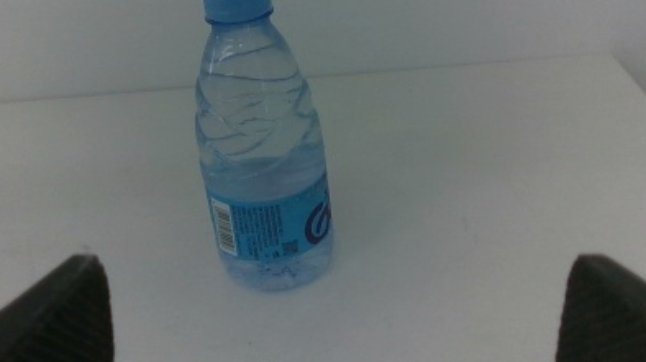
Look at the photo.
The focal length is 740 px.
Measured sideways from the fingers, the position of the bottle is 1 inch to the left.
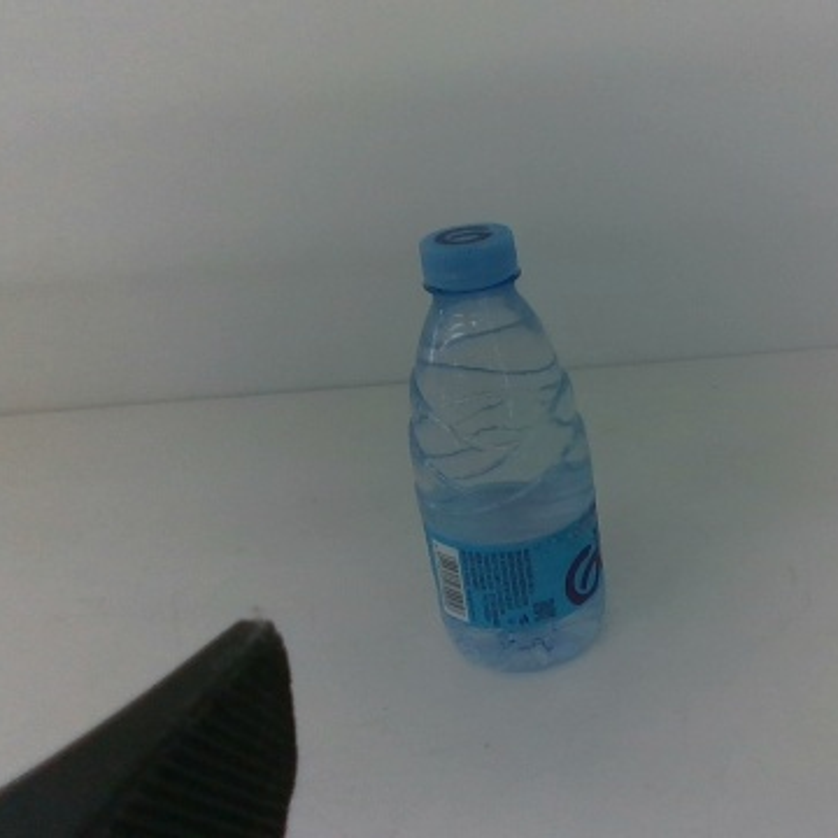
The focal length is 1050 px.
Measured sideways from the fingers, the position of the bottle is 1 inch to the left.
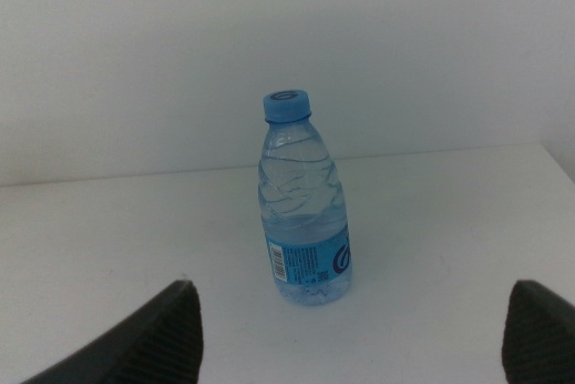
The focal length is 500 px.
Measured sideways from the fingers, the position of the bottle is 1 inch to the left.
